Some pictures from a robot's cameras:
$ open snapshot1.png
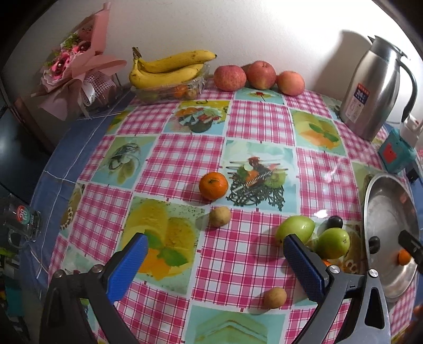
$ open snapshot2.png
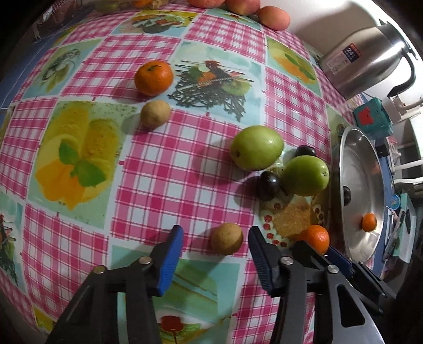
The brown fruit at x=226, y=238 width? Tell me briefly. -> 26 mm or so.
